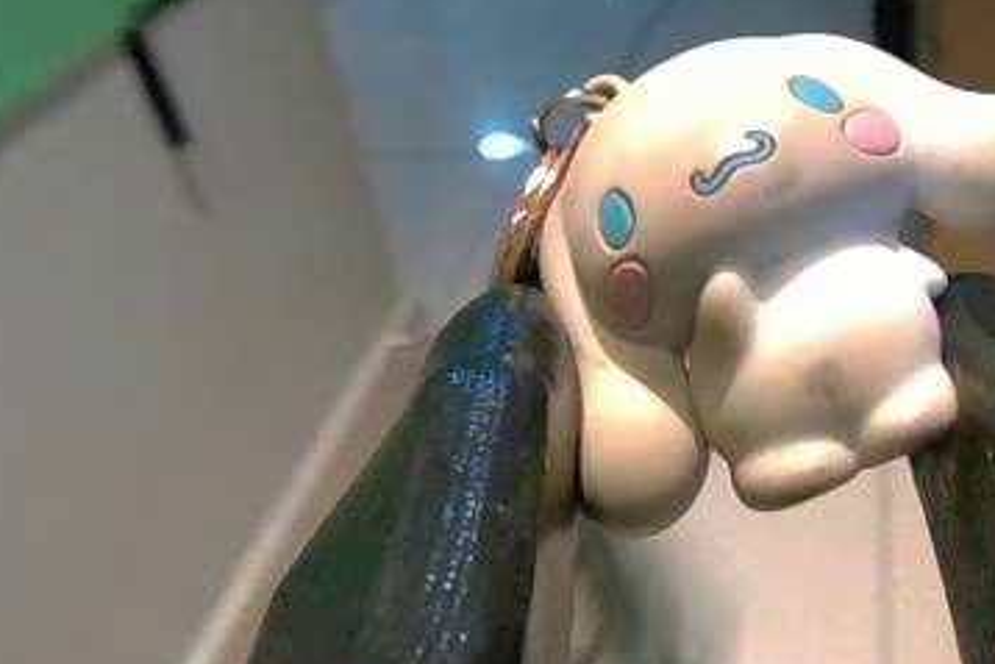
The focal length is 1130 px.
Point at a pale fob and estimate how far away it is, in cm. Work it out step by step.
Location: (732, 276)
Edges: (789, 37), (867, 464)
Size in the image = sqrt((867 - 789)^2 + (464 - 37)^2) = 434 px
True size ≈ 3.8 cm
Distance = focal length * true size / size in the image = 1130 * 3.8 / 434 = 9.9 cm
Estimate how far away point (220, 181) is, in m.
0.953
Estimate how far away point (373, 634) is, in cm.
6.1
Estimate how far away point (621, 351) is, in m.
0.094
